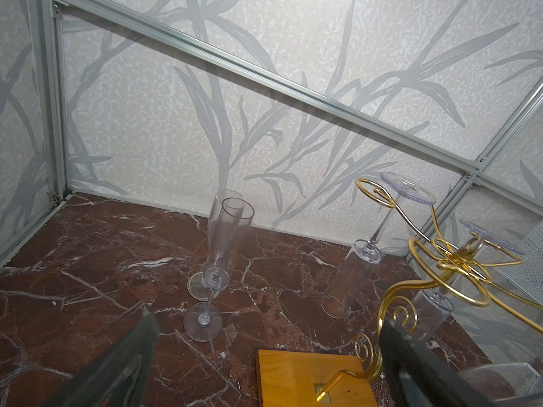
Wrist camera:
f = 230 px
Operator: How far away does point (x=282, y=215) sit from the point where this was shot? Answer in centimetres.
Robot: 77.3 cm
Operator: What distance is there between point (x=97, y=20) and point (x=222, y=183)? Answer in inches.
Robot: 16.4 in
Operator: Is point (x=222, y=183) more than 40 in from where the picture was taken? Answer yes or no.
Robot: no
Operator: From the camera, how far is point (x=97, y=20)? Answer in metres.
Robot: 0.440 m
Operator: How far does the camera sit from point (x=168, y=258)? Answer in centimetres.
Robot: 50.1 cm
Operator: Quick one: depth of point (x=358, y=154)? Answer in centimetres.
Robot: 71.3 cm
